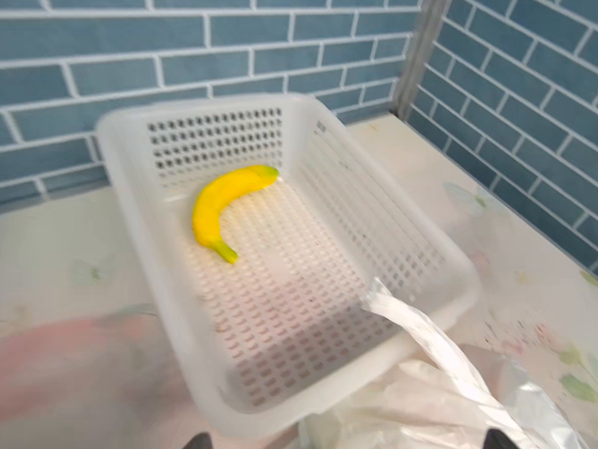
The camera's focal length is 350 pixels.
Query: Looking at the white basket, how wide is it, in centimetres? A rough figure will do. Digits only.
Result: 26
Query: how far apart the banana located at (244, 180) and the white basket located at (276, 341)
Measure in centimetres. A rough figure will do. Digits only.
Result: 20
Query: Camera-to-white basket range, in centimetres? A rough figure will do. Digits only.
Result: 36
